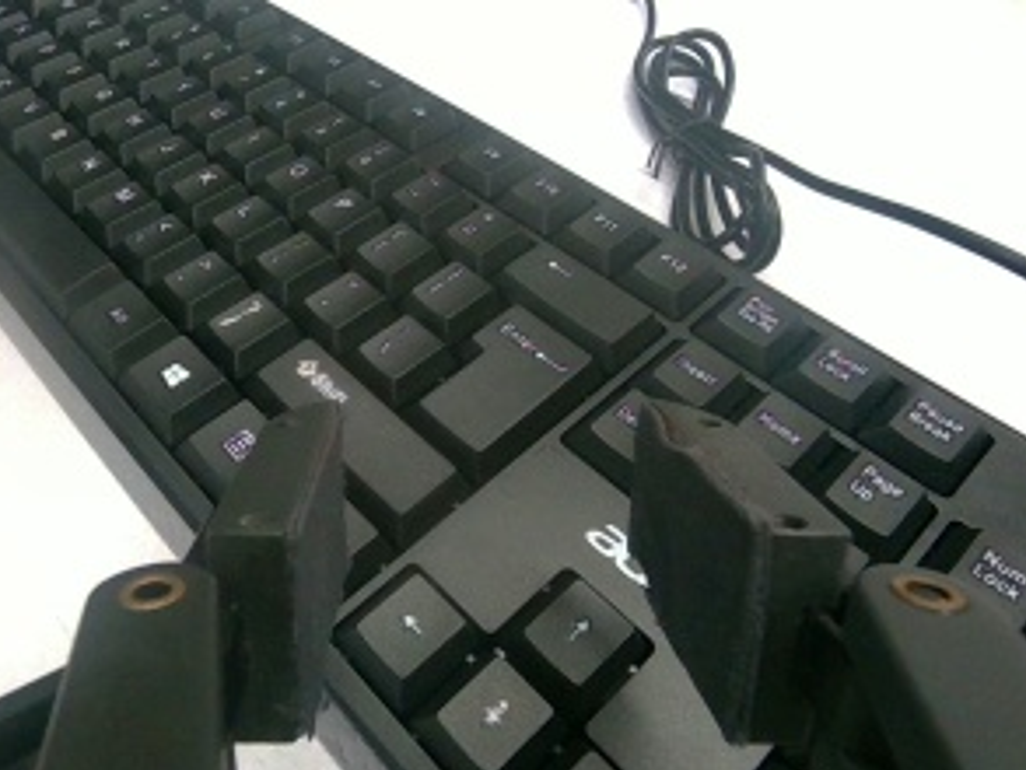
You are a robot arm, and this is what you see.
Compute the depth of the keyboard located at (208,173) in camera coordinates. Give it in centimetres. 19.5 cm
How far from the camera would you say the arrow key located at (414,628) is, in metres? 0.123 m
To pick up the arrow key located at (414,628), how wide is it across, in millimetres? 18 mm
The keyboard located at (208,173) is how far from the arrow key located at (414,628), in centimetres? 13.2 cm
